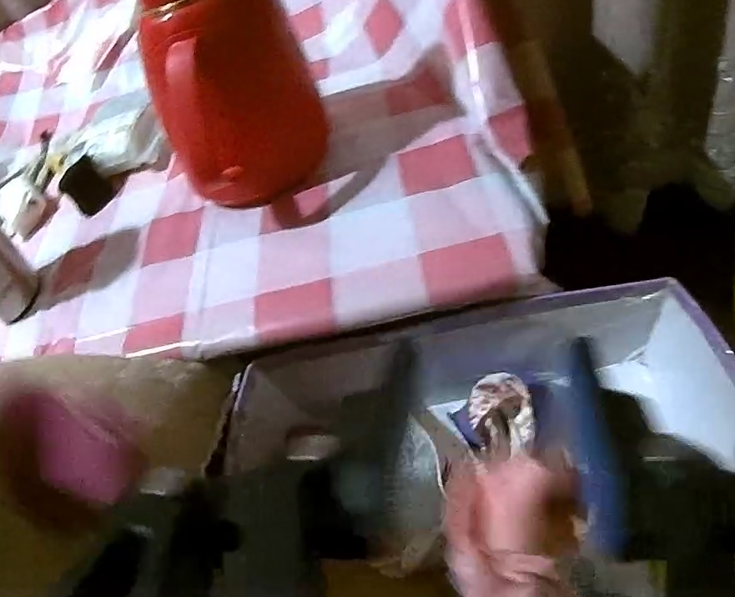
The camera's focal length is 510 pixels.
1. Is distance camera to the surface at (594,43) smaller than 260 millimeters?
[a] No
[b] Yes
[a] No
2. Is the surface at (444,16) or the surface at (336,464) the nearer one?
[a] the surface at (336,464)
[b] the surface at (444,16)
[a] the surface at (336,464)
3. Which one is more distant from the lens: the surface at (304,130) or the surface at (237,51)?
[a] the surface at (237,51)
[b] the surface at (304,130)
[b] the surface at (304,130)
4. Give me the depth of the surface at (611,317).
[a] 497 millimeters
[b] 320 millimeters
[b] 320 millimeters
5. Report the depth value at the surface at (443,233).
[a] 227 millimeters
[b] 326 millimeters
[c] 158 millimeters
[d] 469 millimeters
[b] 326 millimeters
